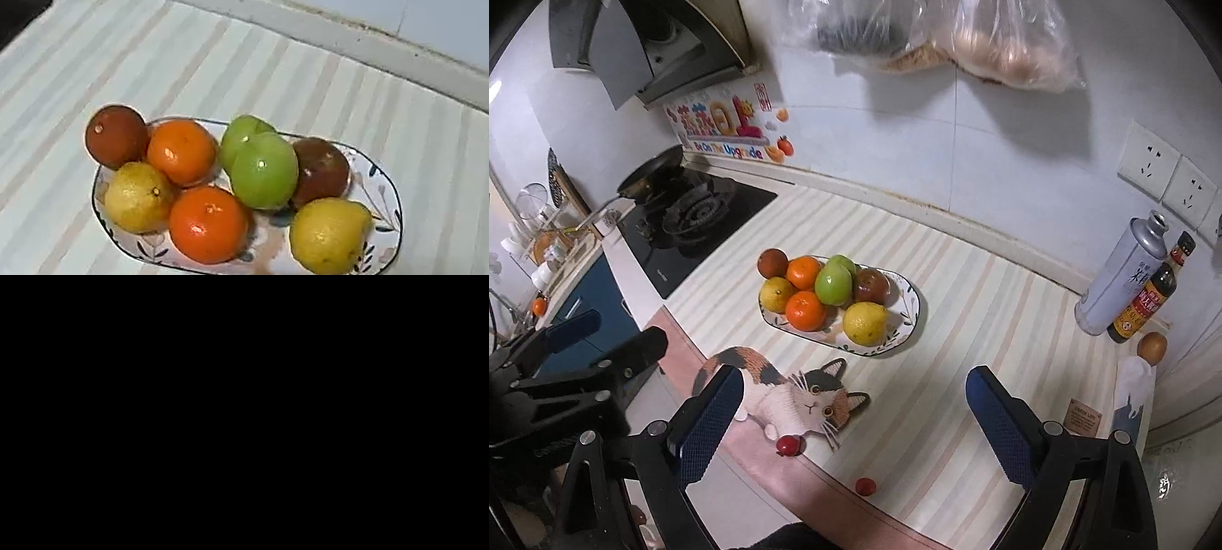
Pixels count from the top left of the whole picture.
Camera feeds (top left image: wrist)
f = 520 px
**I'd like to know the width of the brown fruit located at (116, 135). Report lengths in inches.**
2.1 in.

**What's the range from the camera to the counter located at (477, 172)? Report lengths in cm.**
49.4 cm.

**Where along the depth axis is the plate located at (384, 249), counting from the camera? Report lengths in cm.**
41.6 cm.

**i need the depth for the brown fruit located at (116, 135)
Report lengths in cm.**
42.4 cm.

